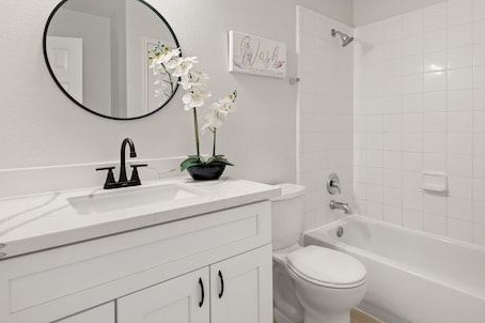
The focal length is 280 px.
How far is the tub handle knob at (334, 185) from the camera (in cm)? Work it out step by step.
Edges: (331, 173), (335, 195)
Actual span ~ 18.4 cm
Span in pixels = sqrt((335 - 331)**2 + (195 - 173)**2) = 22 px
Distance from the camera = focal length * actual span / span in pixels = 280 * 18.4 / 22 = 234.2 cm
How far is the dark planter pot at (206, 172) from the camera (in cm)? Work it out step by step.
Edges: (186, 170), (226, 166)
Actual span ~ 19.7 cm
Span in pixels = sqrt((226 - 186)**2 + (170 - 166)**2) = 40 px
Distance from the camera = focal length * actual span / span in pixels = 280 * 19.7 / 40 = 137.9 cm
